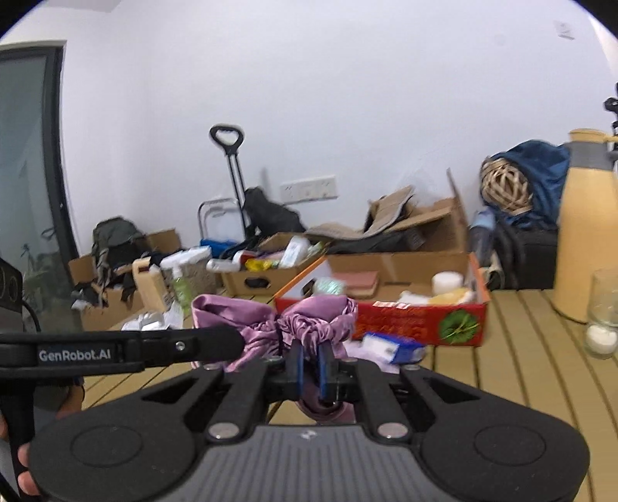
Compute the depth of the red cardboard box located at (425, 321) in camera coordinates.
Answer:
0.366 metres.
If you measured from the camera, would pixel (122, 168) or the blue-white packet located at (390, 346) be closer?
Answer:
The blue-white packet located at (390, 346).
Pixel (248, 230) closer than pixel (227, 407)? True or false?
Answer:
False.
